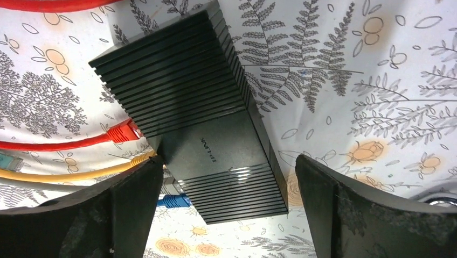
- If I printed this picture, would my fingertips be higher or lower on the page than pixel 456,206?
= higher
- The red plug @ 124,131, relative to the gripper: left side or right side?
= left
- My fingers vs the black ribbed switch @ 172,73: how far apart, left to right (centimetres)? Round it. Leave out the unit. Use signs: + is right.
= -3
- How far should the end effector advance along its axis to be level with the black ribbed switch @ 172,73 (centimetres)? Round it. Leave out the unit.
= 1
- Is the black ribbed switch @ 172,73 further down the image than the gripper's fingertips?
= no
